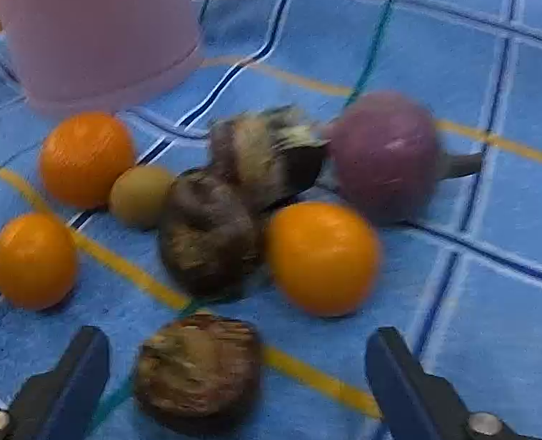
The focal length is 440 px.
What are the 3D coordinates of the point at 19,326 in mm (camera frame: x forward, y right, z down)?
(145, -96, 42)

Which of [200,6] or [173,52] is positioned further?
[200,6]

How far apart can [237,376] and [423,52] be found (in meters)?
0.214

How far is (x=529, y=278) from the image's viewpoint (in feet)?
0.497

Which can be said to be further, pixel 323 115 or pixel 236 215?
pixel 323 115

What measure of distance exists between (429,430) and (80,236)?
0.528 ft

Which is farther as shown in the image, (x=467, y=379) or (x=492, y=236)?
(x=492, y=236)

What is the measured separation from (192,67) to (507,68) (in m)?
0.203

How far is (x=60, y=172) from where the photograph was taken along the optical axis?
6.98 inches

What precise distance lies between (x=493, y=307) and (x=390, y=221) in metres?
0.052

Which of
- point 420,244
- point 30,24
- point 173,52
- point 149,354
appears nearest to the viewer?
point 149,354

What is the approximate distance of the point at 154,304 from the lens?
155 millimetres

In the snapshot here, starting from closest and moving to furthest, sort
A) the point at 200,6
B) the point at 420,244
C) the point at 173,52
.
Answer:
the point at 420,244 < the point at 173,52 < the point at 200,6

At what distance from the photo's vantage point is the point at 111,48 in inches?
9.17

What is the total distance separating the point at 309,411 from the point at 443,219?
9.9 cm

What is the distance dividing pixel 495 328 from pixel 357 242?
0.200ft

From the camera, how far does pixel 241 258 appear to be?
0.457ft

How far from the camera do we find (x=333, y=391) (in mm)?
128

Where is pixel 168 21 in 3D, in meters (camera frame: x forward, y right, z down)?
(0.250, -0.062, -0.125)

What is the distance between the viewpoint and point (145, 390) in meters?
0.114

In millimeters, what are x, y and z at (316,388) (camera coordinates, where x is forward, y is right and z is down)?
(129, 15, 52)

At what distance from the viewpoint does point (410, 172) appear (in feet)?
0.488

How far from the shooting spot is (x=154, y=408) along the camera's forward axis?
0.111 m
